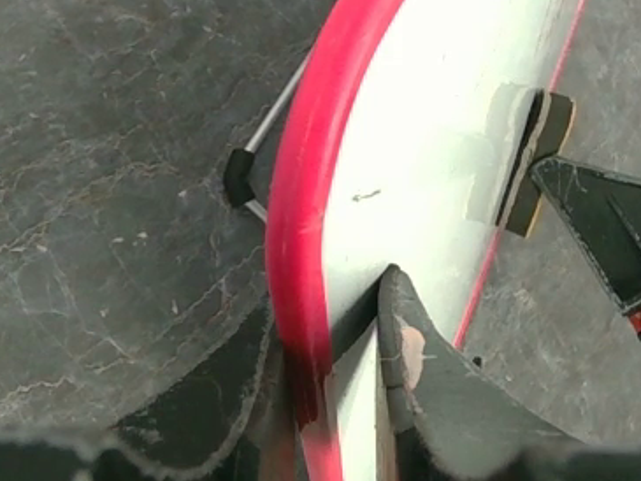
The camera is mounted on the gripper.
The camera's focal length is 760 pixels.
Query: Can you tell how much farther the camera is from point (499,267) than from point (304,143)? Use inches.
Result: 13.9 inches
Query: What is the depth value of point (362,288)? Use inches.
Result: 5.3 inches
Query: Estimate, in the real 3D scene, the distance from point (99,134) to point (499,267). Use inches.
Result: 9.9 inches
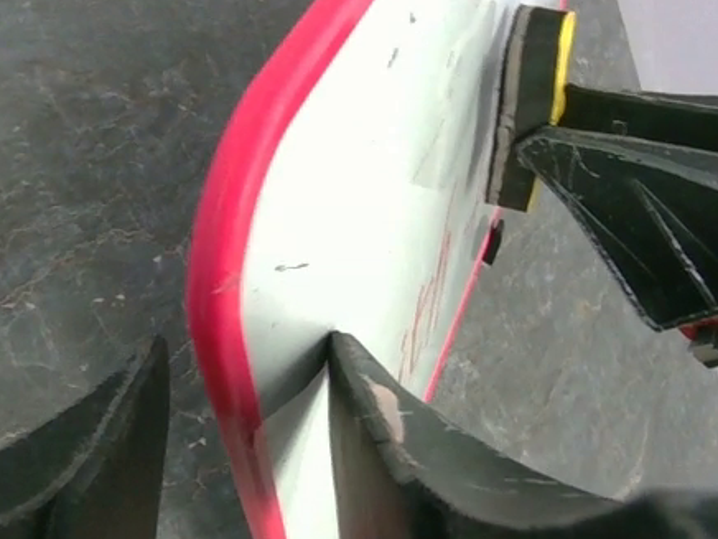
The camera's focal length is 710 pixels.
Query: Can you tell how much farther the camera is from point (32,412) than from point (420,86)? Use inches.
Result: 4.0 inches
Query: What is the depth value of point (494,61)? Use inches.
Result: 9.4 inches
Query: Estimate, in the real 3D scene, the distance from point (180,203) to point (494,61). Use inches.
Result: 6.3 inches
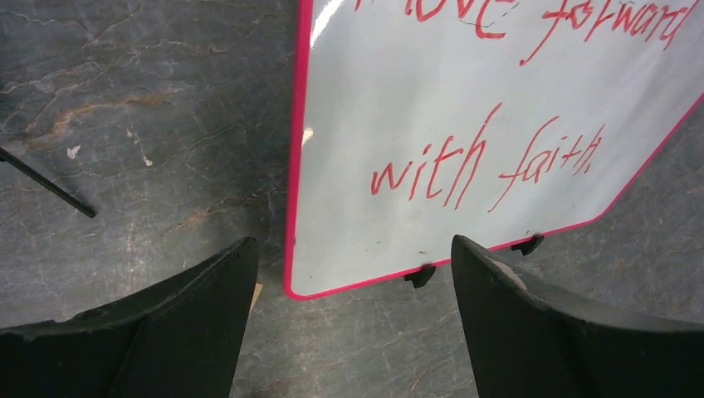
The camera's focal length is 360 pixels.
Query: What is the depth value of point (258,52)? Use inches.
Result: 12.2 inches
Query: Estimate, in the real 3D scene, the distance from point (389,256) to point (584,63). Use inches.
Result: 8.1 inches
